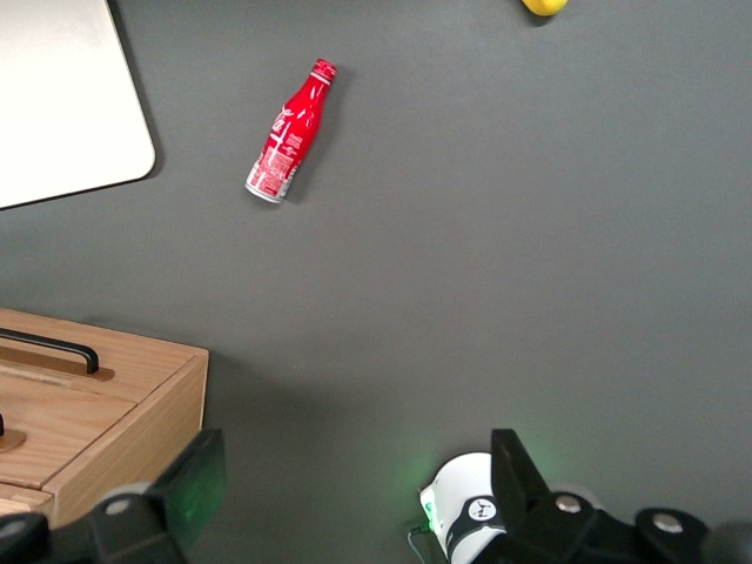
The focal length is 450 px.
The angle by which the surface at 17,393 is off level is 87°.
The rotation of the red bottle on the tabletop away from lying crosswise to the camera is 61°.
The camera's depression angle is 75°.
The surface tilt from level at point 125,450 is 88°.
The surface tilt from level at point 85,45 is 0°.
